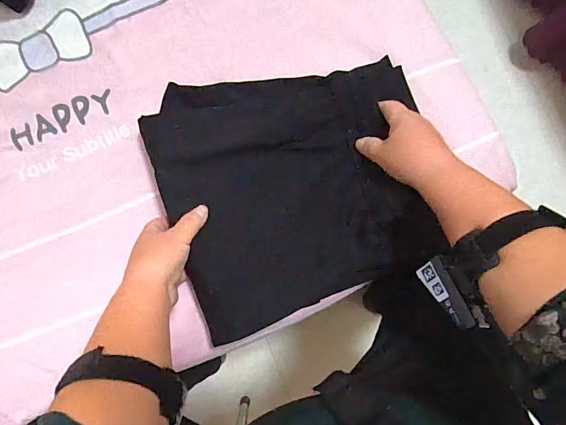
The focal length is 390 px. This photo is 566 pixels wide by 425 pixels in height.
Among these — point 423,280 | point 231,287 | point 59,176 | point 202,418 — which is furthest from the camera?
point 202,418

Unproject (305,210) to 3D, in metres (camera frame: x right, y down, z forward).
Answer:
(0.026, -0.002, 0.453)

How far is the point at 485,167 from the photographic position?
18.10 inches

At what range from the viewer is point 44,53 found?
51.8 centimetres

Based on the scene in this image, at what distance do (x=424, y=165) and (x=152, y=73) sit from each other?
359 mm

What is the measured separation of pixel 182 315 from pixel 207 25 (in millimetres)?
372

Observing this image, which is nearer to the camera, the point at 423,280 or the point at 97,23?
the point at 423,280

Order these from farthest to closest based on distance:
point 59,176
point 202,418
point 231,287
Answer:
point 202,418
point 59,176
point 231,287

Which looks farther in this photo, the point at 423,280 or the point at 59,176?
the point at 59,176

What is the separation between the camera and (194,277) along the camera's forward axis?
0.448m

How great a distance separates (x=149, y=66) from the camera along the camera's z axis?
1.659ft

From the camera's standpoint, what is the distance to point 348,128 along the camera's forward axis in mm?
441

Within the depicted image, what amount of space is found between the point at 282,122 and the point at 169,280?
0.222 metres

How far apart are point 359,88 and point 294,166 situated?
114 millimetres

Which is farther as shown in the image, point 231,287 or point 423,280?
point 231,287

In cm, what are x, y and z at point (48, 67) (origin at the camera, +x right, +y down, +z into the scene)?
(-31.1, -19.3, 52.0)

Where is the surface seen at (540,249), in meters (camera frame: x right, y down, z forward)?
(0.183, 0.026, 0.278)

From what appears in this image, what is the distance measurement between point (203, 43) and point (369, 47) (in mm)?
214

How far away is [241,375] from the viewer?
0.879 m

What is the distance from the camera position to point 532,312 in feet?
0.868

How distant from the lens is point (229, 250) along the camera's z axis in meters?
0.458

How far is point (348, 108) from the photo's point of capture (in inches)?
17.40

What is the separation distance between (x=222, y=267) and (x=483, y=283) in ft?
0.891
